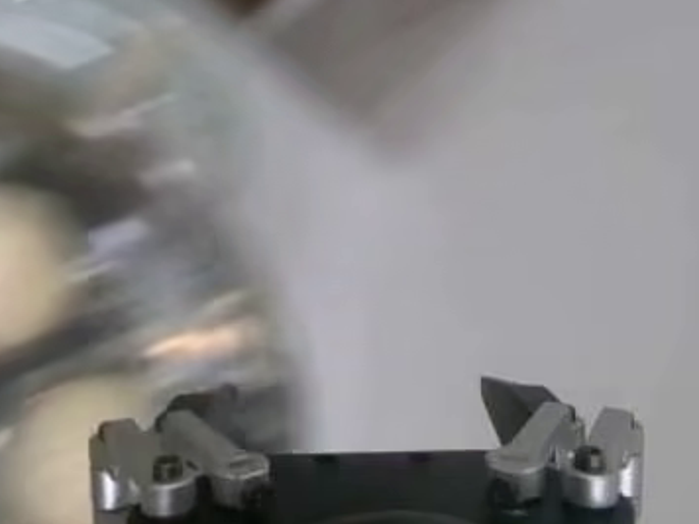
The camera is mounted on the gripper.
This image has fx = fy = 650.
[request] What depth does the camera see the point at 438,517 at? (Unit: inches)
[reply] Roughly 5 in from the viewpoint.
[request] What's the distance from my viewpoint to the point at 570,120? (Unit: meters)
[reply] Somewhere near 0.56 m.
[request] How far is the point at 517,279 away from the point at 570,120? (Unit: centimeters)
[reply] Approximately 15 cm.
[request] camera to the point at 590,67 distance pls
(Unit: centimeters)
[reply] Depth: 57 cm.
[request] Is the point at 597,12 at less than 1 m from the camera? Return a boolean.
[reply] true
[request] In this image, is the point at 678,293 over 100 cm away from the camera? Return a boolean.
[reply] false
